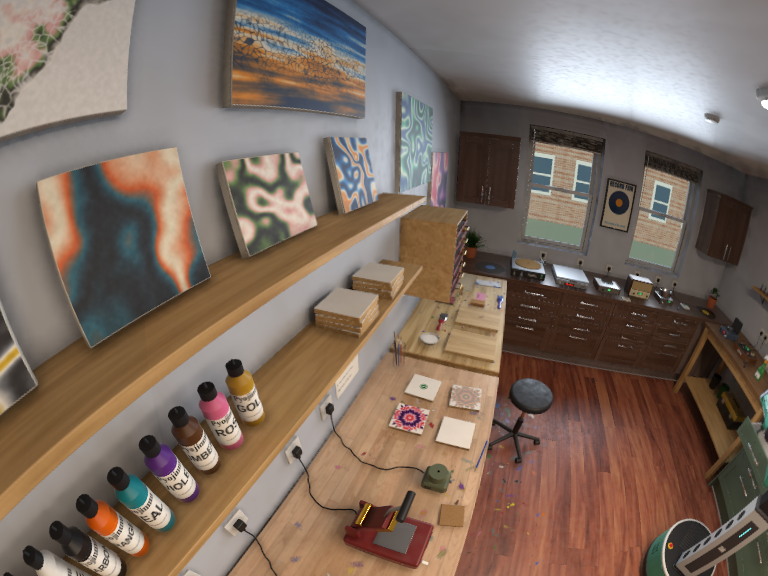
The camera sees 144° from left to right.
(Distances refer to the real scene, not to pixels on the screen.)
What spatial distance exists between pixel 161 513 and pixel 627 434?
125.67 inches

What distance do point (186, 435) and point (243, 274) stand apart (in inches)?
11.90

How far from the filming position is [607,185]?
8.163 ft

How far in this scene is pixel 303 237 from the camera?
27.40 inches

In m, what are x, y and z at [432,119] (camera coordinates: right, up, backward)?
(0.313, 1.089, -1.755)

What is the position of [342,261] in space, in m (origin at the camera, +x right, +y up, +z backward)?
(-0.149, 0.095, -1.092)

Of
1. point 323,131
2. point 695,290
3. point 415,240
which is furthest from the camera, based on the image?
point 695,290

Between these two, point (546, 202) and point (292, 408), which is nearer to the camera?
point (292, 408)

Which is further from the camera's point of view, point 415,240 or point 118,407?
point 415,240

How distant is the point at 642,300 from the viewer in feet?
7.60

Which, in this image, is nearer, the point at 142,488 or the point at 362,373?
the point at 142,488

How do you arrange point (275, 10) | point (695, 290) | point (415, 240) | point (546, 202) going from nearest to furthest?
point (275, 10)
point (415, 240)
point (695, 290)
point (546, 202)

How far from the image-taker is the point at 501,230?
3202 mm

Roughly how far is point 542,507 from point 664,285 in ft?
9.63

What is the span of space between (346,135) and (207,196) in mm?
584

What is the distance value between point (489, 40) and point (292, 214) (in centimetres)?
123.0

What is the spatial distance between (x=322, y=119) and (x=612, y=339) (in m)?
3.26

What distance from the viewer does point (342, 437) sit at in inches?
47.42

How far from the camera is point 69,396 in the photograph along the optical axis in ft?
0.66

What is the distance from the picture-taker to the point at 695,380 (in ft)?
6.63

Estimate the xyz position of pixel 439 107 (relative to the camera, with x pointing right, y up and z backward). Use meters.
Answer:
(0.417, 1.355, -1.997)

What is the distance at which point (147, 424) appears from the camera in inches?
16.75

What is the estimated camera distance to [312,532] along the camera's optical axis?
31.52 inches
